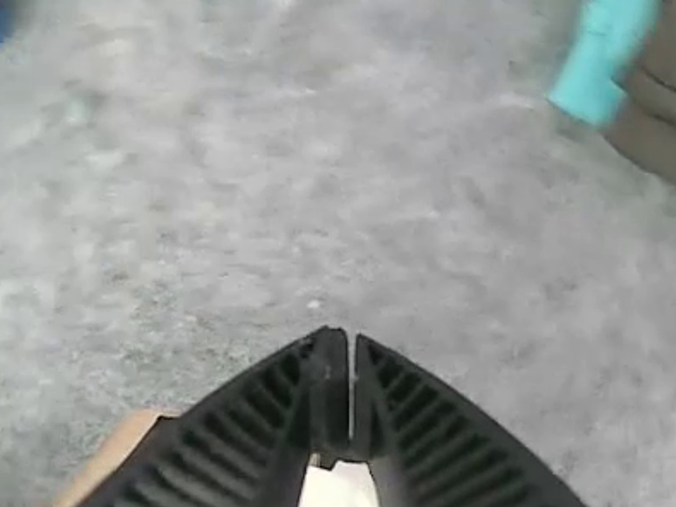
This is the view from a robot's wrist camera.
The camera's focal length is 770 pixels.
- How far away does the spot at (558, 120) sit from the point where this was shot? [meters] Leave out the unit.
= 0.202
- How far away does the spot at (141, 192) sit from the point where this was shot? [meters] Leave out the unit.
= 0.218
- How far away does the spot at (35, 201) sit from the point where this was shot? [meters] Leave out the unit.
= 0.221
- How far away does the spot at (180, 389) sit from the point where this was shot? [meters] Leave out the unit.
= 0.242
